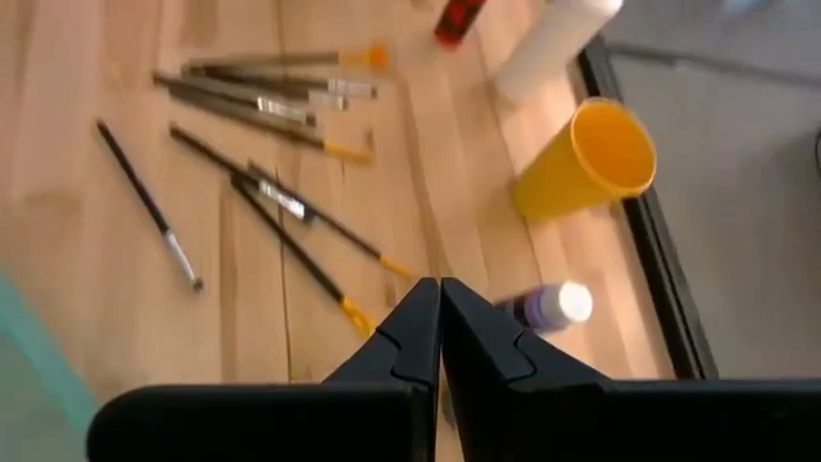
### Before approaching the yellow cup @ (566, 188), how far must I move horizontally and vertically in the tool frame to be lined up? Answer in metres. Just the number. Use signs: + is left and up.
-0.121, -0.035

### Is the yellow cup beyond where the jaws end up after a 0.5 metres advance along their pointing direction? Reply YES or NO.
NO

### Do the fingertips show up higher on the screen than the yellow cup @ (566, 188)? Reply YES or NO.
NO

